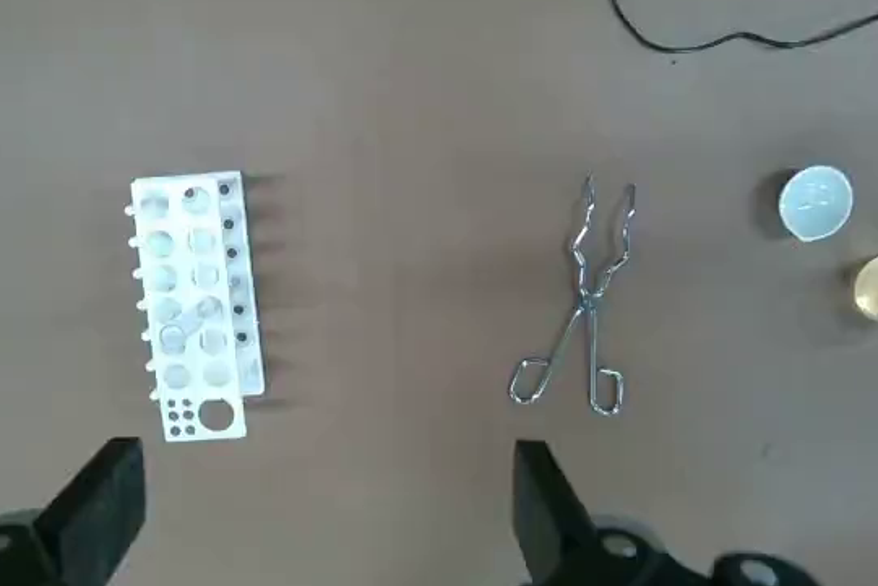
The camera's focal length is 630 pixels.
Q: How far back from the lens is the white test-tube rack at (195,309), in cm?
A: 51.8 centimeters
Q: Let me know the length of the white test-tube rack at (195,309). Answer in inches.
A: 8.8 inches
